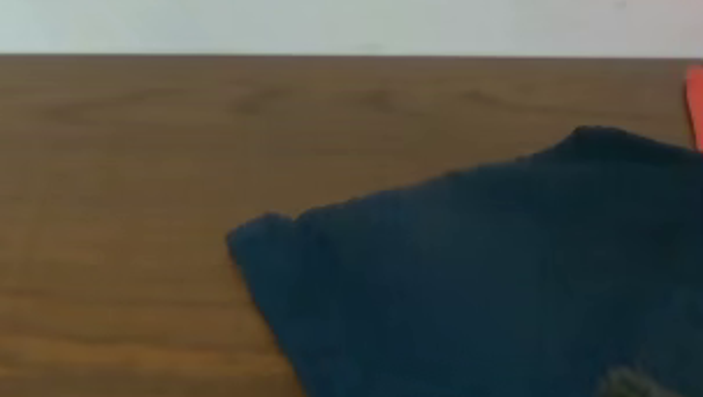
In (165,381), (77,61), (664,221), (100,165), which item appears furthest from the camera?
(77,61)

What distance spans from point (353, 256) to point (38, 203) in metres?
0.181

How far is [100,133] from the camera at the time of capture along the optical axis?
479mm

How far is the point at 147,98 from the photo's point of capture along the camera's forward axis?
525 millimetres

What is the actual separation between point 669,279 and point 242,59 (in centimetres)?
35.5

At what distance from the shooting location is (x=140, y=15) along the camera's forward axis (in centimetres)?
57.0

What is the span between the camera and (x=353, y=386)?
321 mm

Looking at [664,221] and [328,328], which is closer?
[328,328]

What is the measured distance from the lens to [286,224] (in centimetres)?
41.0

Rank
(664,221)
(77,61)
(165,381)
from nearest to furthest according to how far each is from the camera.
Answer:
(165,381), (664,221), (77,61)

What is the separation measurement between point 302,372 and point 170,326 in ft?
0.215

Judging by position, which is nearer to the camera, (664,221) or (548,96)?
(664,221)

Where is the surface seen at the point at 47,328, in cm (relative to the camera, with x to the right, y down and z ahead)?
(-13.9, 6.0, 33.0)

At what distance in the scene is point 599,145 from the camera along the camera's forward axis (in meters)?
0.467

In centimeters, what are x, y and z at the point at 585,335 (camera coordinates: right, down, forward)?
(9.8, 5.8, 34.9)

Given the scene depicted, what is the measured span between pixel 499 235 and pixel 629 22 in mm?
306

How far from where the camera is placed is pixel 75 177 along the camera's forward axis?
434mm

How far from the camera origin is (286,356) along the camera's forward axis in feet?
1.095

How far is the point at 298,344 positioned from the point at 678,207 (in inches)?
7.88

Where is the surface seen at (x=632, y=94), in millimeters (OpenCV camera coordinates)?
(199, -77, 588)

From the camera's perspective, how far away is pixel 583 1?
2.019 feet

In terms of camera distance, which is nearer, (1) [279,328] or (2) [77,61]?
(1) [279,328]

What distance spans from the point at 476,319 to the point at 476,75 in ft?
0.935
